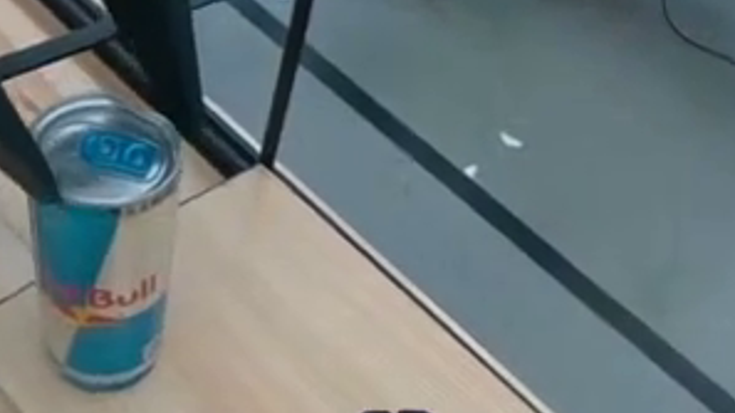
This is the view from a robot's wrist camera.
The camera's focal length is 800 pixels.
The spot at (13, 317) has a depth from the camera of 0.371 metres.
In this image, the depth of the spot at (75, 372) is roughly 0.343 metres.
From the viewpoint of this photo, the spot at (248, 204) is 0.460 metres away.
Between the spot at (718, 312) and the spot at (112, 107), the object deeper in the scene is the spot at (718, 312).
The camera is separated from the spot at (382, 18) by 2.235 metres.
